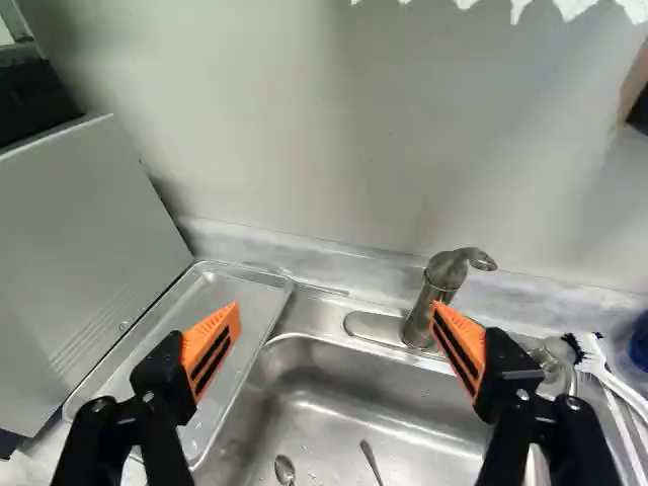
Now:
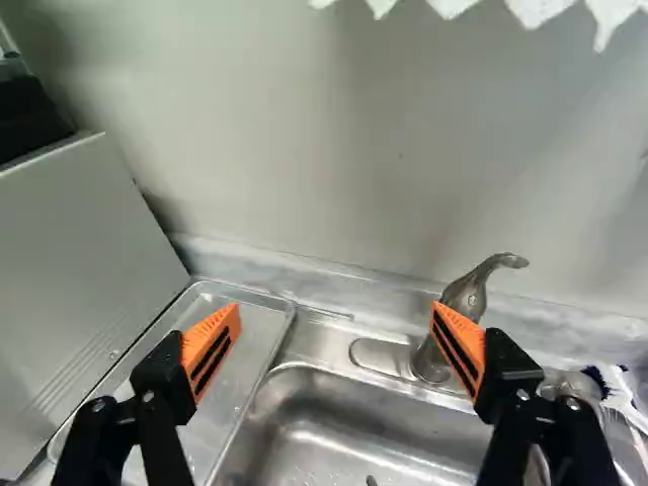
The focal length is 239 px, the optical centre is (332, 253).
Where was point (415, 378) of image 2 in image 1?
[404, 345]
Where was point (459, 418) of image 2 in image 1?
[445, 381]
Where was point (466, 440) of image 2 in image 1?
[451, 403]
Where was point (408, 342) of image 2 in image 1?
[399, 315]
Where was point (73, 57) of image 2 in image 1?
[79, 43]
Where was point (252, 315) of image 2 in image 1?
[251, 291]
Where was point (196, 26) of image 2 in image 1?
[197, 12]
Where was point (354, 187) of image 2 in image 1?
[347, 166]
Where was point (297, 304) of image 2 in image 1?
[294, 281]
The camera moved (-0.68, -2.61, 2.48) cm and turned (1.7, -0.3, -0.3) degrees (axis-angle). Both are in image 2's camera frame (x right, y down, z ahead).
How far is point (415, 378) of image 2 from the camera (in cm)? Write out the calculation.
In image 1: (404, 345)
Lens distortion: small
Corrected for the turn = (404, 345) rotated by (-1.7, 0.3, 0.3) degrees = (406, 354)
Parallax in y = 354 - 378 = -24 px
Pixels from centre = 354 - 253 = 101 px
Depth = (focal length × move down - pixels from centre × move ahead) / parallax = (239 × (-2.61) - 101 × 2.48) / (-24) = (-623.79 - 250.48) / (-24) = -874.27 / (-24) = 36.4 cm
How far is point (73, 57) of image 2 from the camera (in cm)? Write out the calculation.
In image 1: (79, 43)
Lens distortion: too large to triangulate
Estimated depth ≈ 29.7 cm
